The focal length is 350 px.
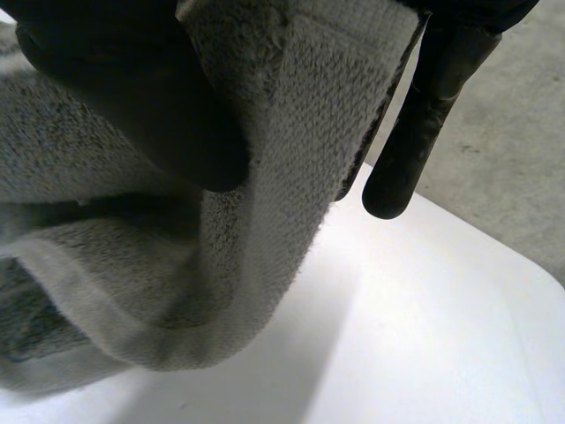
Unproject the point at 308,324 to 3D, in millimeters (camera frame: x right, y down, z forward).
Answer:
(22, 86, 260)

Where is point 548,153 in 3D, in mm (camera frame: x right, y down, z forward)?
(416, -86, 532)

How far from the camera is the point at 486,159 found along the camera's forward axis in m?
0.57

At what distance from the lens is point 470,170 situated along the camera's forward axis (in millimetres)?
583

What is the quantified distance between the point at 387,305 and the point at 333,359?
0.09 meters

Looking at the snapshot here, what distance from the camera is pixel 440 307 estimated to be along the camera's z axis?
1.100ft

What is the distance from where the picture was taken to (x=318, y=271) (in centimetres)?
31.4

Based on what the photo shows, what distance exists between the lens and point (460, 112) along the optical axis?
1.842 feet

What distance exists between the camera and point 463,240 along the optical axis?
526 millimetres

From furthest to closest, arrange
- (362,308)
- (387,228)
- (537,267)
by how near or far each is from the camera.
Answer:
(537,267)
(387,228)
(362,308)

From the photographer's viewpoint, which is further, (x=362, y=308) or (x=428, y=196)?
(x=428, y=196)

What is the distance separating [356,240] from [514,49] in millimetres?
398

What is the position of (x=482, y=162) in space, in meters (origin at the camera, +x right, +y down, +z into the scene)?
(0.337, -0.076, 0.572)

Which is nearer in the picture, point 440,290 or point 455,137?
point 440,290

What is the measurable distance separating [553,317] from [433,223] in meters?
0.19

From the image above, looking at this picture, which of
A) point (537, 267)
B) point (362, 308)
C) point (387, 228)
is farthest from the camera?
point (537, 267)

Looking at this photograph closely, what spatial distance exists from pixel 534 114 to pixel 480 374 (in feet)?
1.42

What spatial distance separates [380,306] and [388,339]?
35 mm

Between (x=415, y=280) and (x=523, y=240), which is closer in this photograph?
(x=415, y=280)

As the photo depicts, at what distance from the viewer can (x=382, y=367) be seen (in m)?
0.25

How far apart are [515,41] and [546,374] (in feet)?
1.48

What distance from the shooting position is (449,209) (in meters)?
0.62

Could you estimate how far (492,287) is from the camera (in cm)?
42.7
